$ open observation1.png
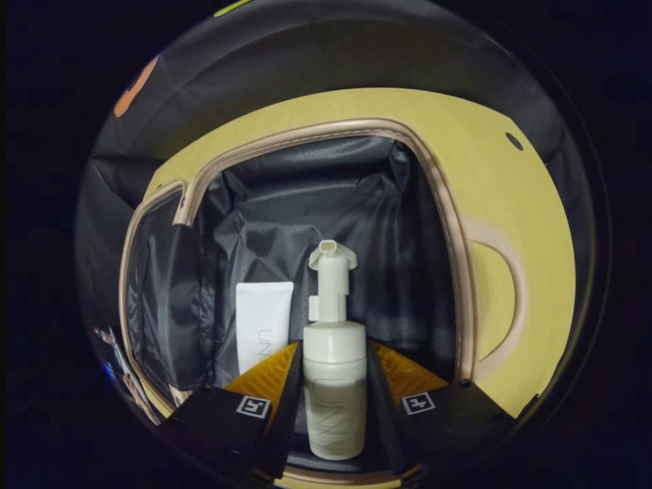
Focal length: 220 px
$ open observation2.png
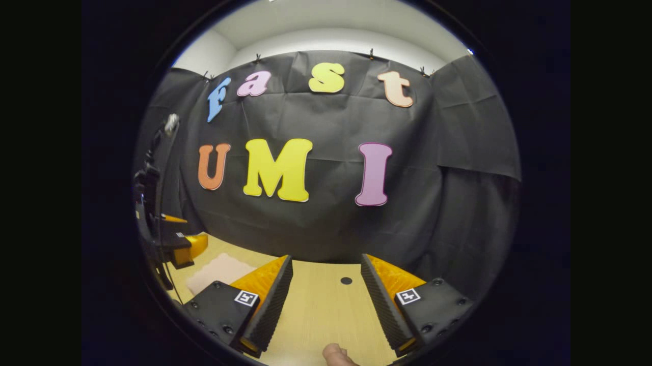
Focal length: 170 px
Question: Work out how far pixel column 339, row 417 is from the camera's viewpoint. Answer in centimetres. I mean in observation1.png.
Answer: 8.8

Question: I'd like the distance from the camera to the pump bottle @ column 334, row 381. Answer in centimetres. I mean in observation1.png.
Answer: 9.6

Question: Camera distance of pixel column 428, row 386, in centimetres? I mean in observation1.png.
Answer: 7.0

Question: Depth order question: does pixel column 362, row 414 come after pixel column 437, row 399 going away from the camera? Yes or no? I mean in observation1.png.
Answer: Yes

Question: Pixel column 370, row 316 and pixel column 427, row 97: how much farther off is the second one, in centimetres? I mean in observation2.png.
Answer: 19.4

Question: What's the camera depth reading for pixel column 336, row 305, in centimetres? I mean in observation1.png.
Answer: 12.4

